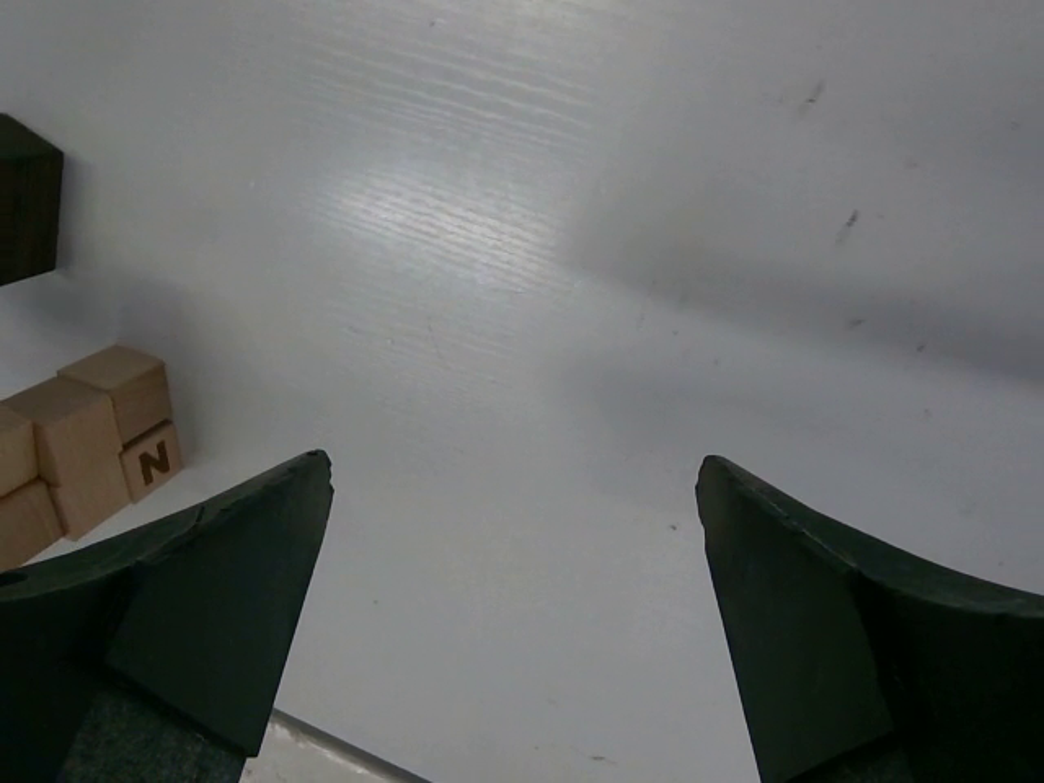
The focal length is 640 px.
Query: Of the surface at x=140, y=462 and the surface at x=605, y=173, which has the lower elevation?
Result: surface at x=605, y=173
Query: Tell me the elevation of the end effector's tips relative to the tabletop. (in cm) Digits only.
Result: 8.2
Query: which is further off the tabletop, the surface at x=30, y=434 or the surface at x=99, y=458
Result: surface at x=30, y=434
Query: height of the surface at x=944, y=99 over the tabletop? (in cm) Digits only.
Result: 0.0
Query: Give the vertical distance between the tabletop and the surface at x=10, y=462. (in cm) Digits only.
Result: 7.1
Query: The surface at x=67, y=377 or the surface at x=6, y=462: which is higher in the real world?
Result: surface at x=6, y=462
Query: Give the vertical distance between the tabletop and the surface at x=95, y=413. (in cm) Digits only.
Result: 3.8
